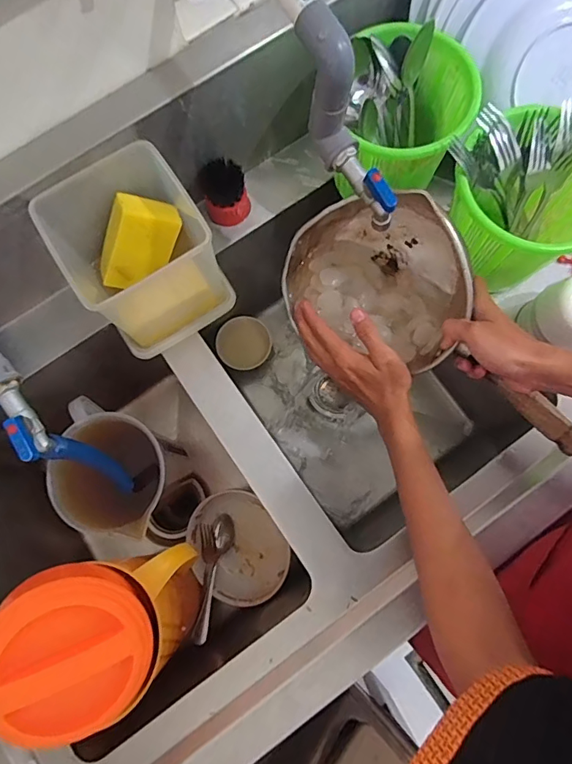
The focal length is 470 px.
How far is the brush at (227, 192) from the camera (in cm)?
57.8
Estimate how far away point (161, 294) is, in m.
0.443
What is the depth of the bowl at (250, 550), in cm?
73.2
